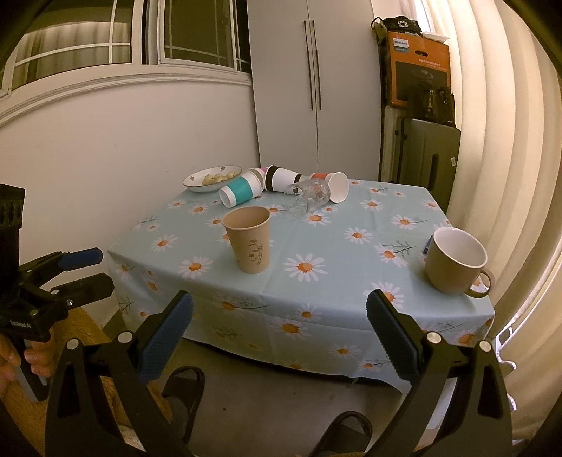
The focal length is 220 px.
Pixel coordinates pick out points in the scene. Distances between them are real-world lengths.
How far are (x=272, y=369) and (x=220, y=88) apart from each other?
1.512 meters

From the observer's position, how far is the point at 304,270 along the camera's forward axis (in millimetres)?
329

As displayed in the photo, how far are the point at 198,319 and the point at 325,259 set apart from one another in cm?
28.1

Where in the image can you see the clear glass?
(309, 195)

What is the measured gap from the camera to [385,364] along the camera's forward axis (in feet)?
0.996

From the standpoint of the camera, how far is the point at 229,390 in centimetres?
49.8

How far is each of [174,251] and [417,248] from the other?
467 mm

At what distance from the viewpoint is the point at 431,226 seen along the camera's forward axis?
395 mm

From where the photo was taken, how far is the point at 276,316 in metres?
0.303

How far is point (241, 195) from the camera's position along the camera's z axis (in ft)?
1.703

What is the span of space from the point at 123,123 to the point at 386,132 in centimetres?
159.4

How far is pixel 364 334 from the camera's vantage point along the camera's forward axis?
268 millimetres

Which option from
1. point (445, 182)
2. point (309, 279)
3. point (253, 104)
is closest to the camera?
point (309, 279)

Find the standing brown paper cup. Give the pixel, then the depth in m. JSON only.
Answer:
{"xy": [248, 244], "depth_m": 0.294}

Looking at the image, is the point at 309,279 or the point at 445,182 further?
the point at 445,182

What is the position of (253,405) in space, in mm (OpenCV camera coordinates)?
(-69, 478, 458)

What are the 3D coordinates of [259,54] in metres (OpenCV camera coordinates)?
(-0.151, -1.437, 1.283)

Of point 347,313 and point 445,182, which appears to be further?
point 445,182

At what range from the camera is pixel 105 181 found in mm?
594
